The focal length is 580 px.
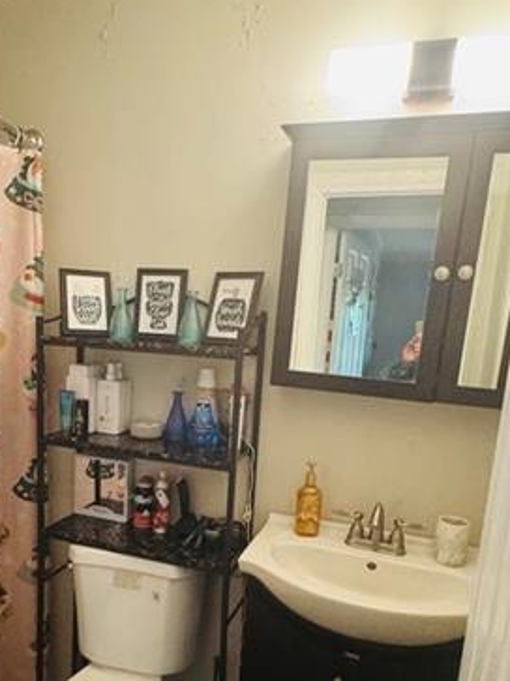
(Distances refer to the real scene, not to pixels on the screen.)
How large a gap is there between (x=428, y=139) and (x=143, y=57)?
2.79ft

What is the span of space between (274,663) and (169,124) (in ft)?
4.91

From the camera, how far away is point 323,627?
129 centimetres

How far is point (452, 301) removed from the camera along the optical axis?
1482mm

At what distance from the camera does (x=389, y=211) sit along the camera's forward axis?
156cm

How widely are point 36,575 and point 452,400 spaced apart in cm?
134

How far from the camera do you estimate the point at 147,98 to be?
1797 mm

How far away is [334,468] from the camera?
163 centimetres

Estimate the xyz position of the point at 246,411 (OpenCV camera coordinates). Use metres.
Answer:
(-0.03, 0.22, 1.69)

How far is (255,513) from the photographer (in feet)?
5.58

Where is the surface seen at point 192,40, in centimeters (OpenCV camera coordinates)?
(-19, -80, 176)

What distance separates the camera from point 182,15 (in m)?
1.77

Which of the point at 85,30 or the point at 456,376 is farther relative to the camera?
the point at 85,30

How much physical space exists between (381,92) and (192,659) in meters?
1.64

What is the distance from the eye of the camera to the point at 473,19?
62.6 inches

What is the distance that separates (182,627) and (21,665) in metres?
0.65

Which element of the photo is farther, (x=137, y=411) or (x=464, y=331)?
(x=137, y=411)

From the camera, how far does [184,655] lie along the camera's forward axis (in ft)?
5.21

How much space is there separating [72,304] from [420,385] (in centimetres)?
101

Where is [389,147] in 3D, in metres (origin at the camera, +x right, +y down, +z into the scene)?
(0.30, -0.43, 1.53)

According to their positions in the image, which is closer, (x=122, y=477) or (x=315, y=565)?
(x=315, y=565)
